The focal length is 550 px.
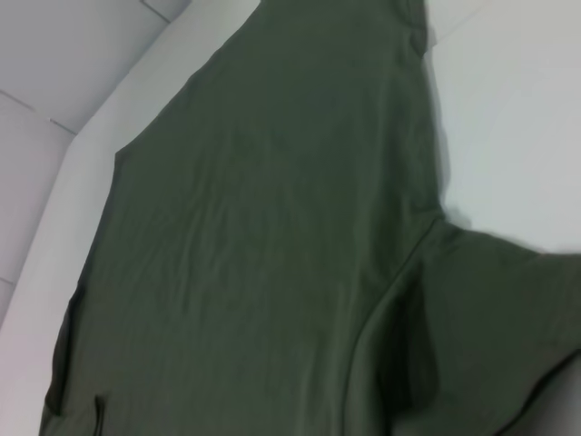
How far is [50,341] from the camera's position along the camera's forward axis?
686mm

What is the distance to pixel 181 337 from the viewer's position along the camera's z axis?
431mm

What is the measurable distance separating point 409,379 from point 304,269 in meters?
0.12

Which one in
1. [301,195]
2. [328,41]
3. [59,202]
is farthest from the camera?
[59,202]

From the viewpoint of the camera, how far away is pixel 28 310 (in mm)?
838

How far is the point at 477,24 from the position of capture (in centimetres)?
34.0

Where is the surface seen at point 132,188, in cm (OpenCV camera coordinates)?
(-21.0, -4.2, 71.3)

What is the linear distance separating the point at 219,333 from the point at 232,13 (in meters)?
0.50

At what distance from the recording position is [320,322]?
12.33 inches

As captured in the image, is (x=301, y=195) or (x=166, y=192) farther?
(x=166, y=192)

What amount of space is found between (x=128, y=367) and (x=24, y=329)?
16.29 inches

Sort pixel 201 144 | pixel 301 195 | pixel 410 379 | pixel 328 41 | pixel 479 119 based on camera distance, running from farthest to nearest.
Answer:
1. pixel 201 144
2. pixel 328 41
3. pixel 301 195
4. pixel 479 119
5. pixel 410 379

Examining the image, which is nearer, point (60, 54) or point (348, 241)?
point (348, 241)

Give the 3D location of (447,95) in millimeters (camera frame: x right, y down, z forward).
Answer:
(91, -75, 331)

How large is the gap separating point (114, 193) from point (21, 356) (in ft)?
0.83

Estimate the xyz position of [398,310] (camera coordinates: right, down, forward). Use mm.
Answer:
(51, 44, 272)

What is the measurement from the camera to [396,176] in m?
0.32

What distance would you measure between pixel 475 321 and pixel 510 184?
7.1 centimetres

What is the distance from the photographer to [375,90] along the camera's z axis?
0.38m

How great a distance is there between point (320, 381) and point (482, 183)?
0.13 metres

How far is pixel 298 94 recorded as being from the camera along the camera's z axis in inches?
18.64

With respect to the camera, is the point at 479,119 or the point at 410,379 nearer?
the point at 410,379

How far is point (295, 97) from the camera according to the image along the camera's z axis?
18.71 inches
